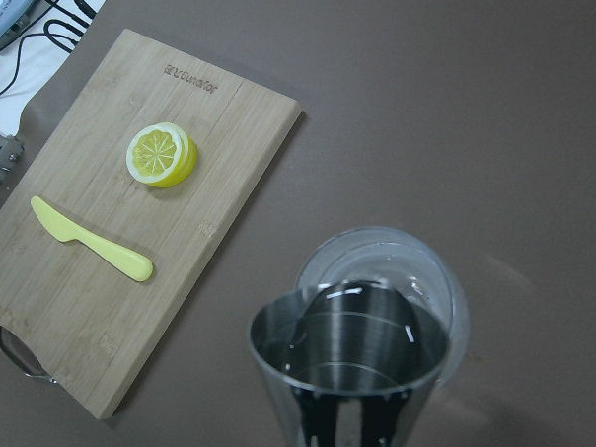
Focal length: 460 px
Operator: How far back from the lens is the spot at pixel (135, 176), in cm?
Robot: 42.3 centimetres
Operator: How far away from the viewer does the board at pixel (105, 281) sit, in cm?
Robot: 42.5 centimetres
Operator: What's the depth to the spot at pixel (250, 224), in cm?
Robot: 41.8 centimetres
